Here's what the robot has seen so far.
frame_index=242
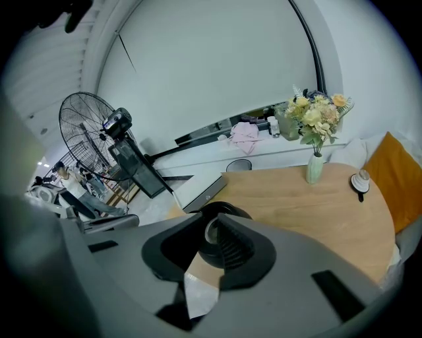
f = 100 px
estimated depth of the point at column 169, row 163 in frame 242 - 53 inches
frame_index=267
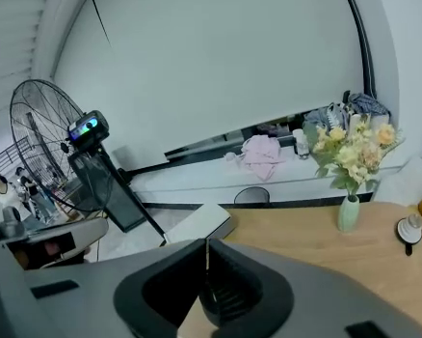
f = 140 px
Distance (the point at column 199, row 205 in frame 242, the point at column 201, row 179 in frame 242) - 5 inches
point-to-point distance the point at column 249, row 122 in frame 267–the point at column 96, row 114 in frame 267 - 34 inches
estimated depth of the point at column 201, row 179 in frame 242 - 19 inches
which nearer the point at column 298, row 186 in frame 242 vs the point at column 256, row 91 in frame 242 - the point at column 298, row 186 in frame 242
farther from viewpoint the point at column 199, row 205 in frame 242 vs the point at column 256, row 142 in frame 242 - the point at column 256, row 142 in frame 242
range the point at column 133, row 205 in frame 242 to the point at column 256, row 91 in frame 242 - 99 inches
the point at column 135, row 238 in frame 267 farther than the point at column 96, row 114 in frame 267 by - 30 inches
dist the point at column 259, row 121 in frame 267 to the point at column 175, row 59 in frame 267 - 27 inches
